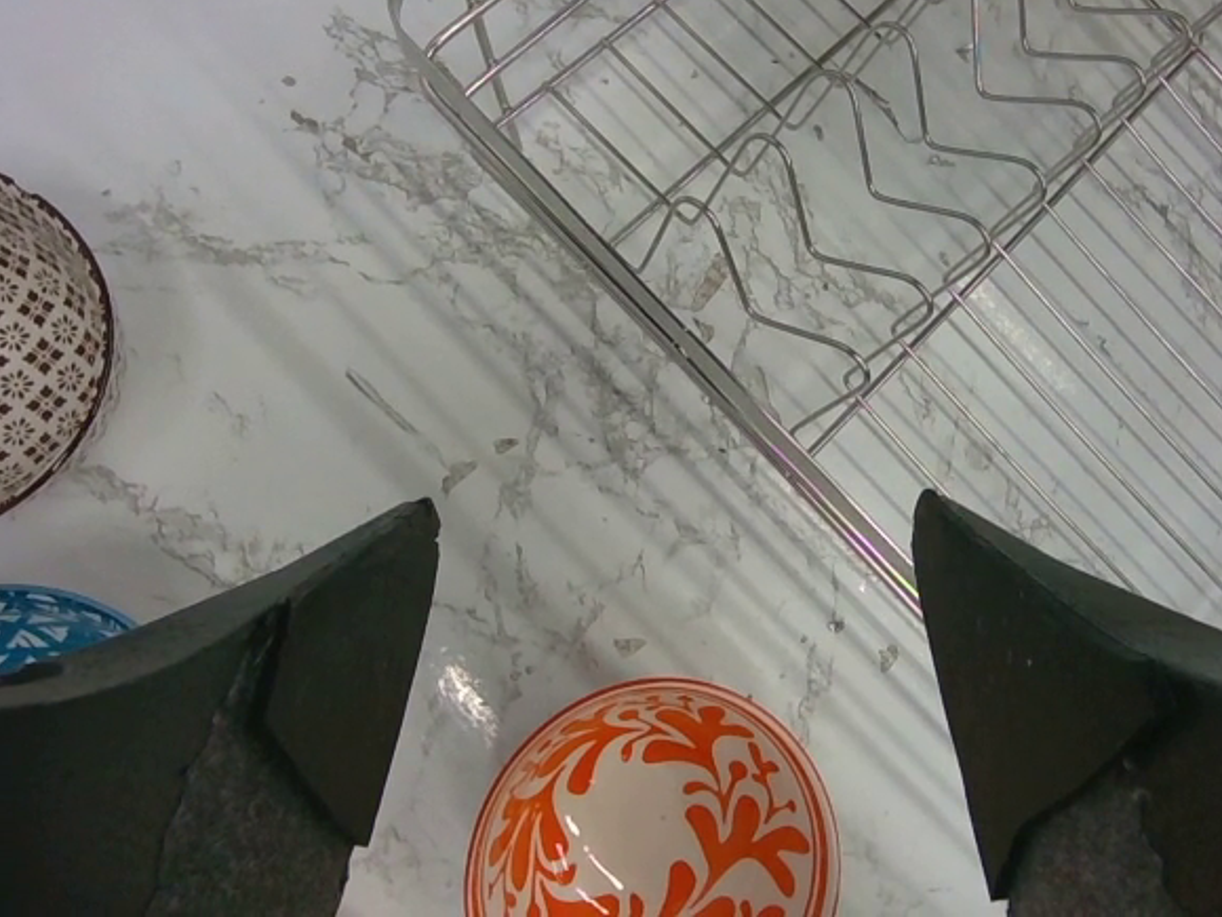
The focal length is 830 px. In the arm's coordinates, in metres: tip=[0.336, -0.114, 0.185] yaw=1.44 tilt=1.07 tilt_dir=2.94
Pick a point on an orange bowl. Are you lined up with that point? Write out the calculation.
Orange bowl: pixel (654, 812)
Spot straight below the gripper: (624, 546)
Offset right in the image: about 0.011 m
Offset up in the image: about -0.095 m
Image right, in the arm's axes = (cos(yaw), sin(yaw)) = (cos(1.44), sin(1.44)) = (0.130, 0.991)
Image up, in the arm's axes = (-sin(yaw), cos(yaw)) = (-0.991, 0.130)
Move = offset right * image right + offset up * image up = 0.011 * (0.130, 0.991) + (-0.095) * (-0.991, 0.130) = (0.096, -0.001) m
Goal = tip + move = (0.336, -0.114) + (0.096, -0.001) = (0.432, -0.115) m
Distance to move = sqrt(0.096^2 + (-0.001)^2) = 0.096 m
Lined up (within 0.02 m)? 0.096 >= 0.02, so no
